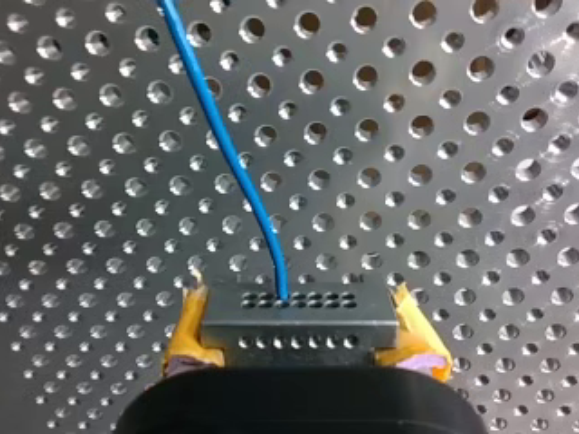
the surface at (382, 339) depth	113 mm
depth reading for the grey connector at (299, 315)	115 mm
the surface at (134, 313) z-depth	273 mm
depth to the surface at (332, 58)	202 mm
the surface at (29, 286) depth value	275 mm
